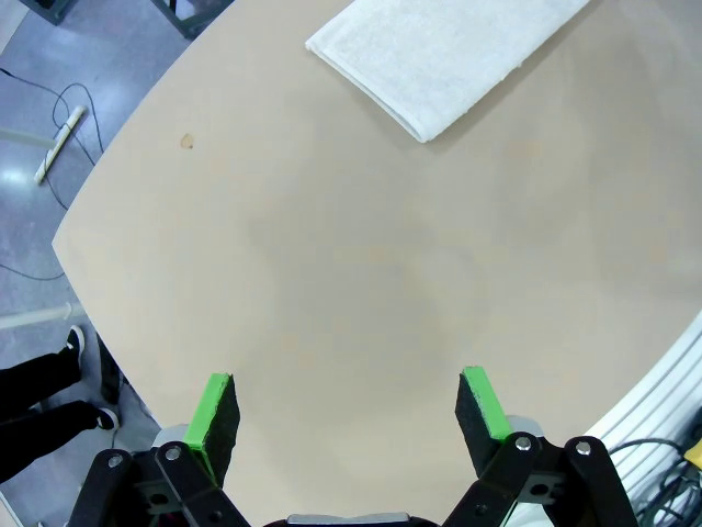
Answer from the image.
Q1. Does the point at (99,289) lie farther from the camera than the point at (652,289)?
A1. yes

Q2. If I'm looking through this camera, how far away is the point at (33,206)? Answer in a sentence.
A2. The estimated depth of the point at (33,206) from the camera is 1.577m.

Q3. what is distance between the point at (99,289) and the point at (648,384)
Answer in a sentence.
A3. Between the point at (99,289) and the point at (648,384), the distance is 0.723m.

Q4. From the camera, how far is the point at (543,71)? Answer in a sentence.
A4. The distance from the camera to the point at (543,71) is 0.311m.

